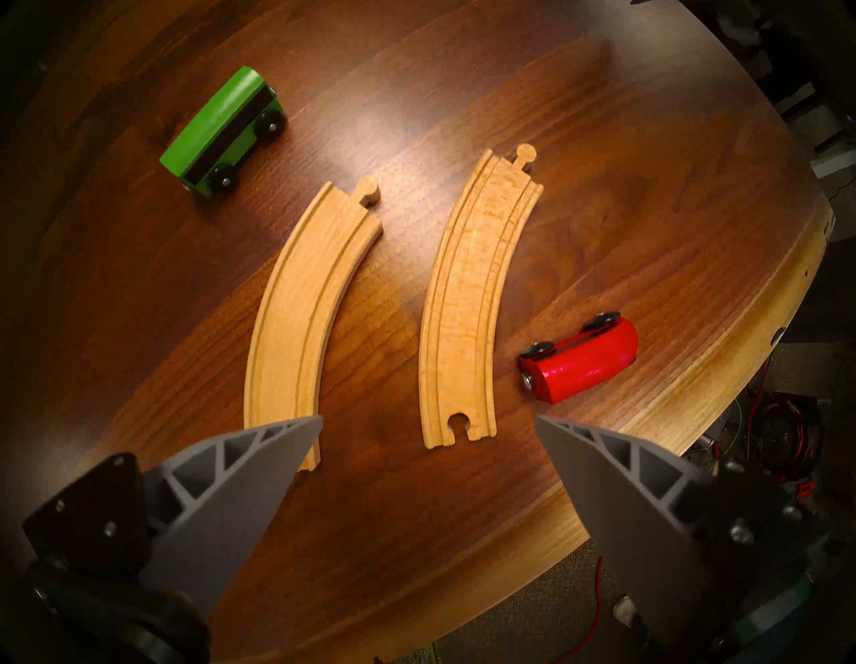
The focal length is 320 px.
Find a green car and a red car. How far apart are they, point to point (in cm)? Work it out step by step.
Green car: at (222, 132), depth ≈ 15.3 cm
Red car: at (579, 365), depth ≈ 15.0 cm
Offset across the image ≈ 21.9 cm
Depth offset = 15.3 - 15.0 = 0.3 cm
Distance = sqrt(offset across the image^2 + depth offset^2) = sqrt(21.9^2 + 0.3^2) = 21.9 cm
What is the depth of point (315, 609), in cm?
18.3
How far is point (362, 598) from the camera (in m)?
0.183
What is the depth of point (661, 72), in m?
0.190
